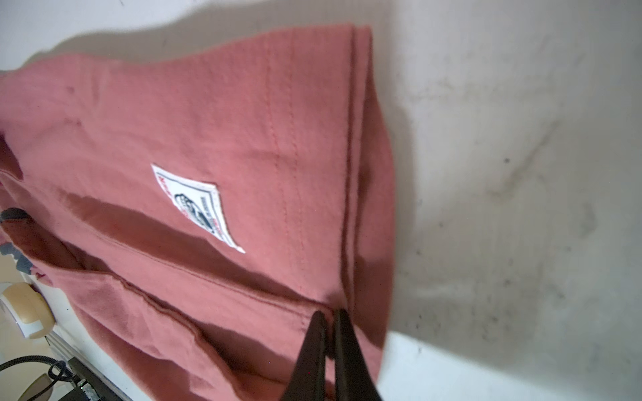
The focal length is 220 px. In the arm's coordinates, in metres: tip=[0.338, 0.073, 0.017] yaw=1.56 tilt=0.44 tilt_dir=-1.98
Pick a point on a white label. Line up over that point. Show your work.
White label: at (198, 208)
Where the gripper would land: (326, 324)
Offset right in the image ≈ -0.062 m
Offset up in the image ≈ 0.041 m
Image right, in the arm's axes = (cos(yaw), sin(yaw)) = (cos(1.56), sin(1.56)) = (0.011, 1.000)
Image up, in the arm's axes = (-sin(yaw), cos(yaw)) = (-1.000, 0.011)
Move = offset right × image right + offset up × image up = -0.062 × (0.011, 1.000) + 0.041 × (-1.000, 0.011) = (-0.042, -0.062) m
Target = tip + move = (0.338, 0.073) + (-0.042, -0.062) = (0.296, 0.011) m
Length of the move = √((-0.042)² + (-0.062)²) = 0.075 m
Lined up before moving (within 0.02 m)? 0.075 ≥ 0.02, so no
